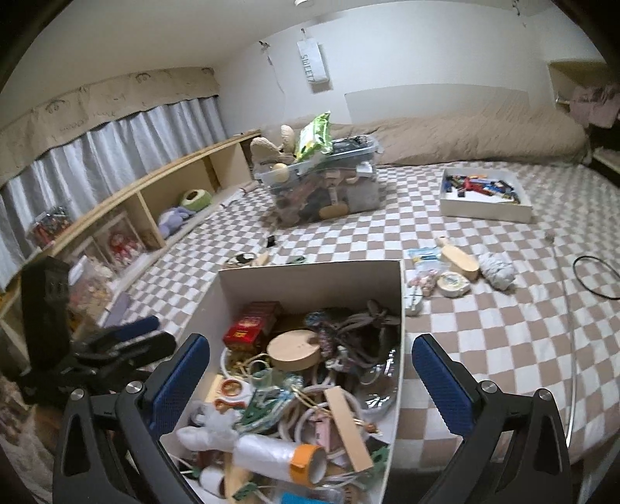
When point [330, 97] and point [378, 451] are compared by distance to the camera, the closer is point [378, 451].
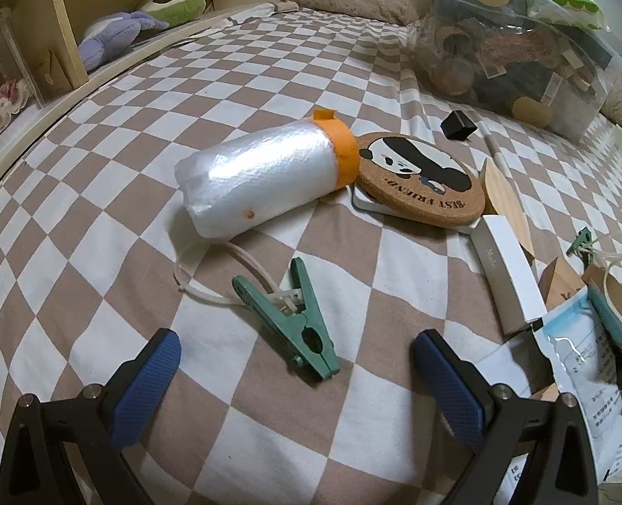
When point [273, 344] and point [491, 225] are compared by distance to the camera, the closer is point [273, 344].
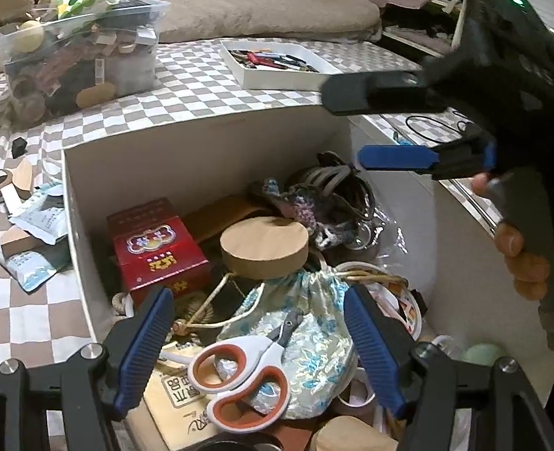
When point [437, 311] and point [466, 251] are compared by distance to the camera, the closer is point [466, 251].
